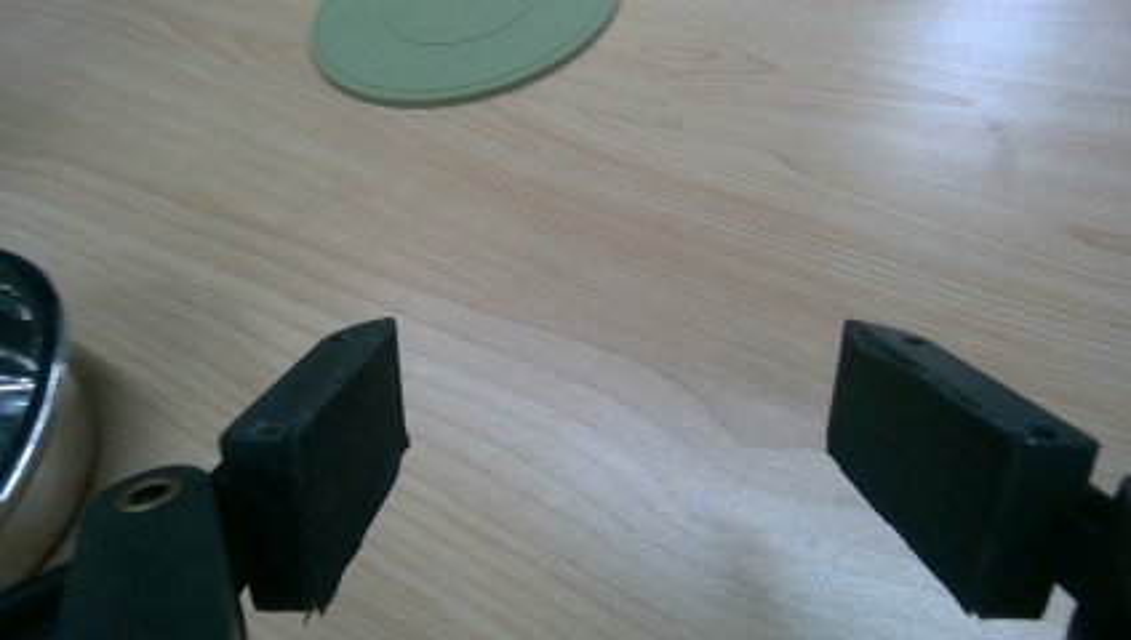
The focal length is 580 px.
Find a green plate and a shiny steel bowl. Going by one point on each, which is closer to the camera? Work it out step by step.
Green plate: at (406, 52), depth ≈ 27.5 cm
Shiny steel bowl: at (44, 417), depth ≈ 14.3 cm
Depths: 14.3 < 27.5
Answer: shiny steel bowl
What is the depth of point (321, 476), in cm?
6.8
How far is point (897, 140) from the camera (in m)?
0.21
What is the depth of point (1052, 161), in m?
0.20
